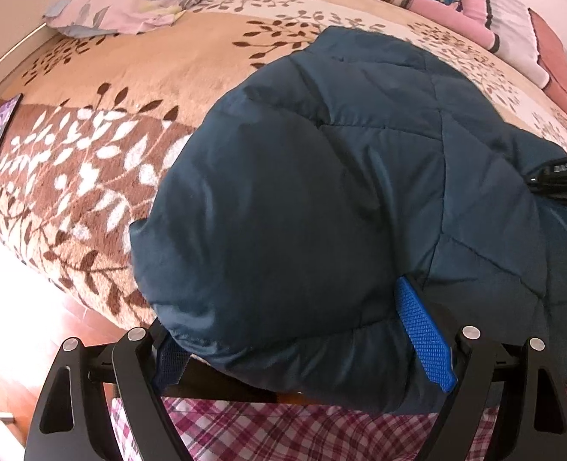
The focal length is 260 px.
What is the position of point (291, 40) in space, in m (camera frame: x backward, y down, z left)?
(-0.306, -0.269, -0.007)

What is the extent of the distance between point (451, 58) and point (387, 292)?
590 millimetres

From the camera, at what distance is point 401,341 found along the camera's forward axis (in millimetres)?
101

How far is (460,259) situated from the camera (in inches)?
4.36

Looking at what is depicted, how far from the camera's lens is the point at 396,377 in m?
0.095

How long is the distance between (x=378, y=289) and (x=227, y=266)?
64 millimetres

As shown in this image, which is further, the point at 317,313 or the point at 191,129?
the point at 191,129

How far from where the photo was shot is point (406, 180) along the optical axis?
118 mm

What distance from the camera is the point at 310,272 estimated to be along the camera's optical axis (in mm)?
93

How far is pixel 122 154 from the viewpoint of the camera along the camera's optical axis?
192 mm

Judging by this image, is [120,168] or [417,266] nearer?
[417,266]

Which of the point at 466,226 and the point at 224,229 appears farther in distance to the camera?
the point at 466,226

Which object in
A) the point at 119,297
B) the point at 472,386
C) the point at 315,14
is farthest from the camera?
the point at 315,14

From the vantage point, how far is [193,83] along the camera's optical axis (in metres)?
0.240

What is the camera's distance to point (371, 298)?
0.104 metres

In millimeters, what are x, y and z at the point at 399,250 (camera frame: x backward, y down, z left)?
(-116, 10, -54)

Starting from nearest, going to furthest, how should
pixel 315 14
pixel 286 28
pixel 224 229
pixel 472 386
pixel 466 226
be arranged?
pixel 472 386, pixel 224 229, pixel 466 226, pixel 286 28, pixel 315 14

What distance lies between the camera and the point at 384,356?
0.318 feet

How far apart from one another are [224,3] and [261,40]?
245 mm

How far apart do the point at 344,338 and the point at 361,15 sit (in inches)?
25.72

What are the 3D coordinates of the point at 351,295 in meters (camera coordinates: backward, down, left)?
(-0.099, 0.026, -0.026)

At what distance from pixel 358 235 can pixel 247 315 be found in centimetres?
5.5

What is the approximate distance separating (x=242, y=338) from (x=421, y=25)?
2.752ft
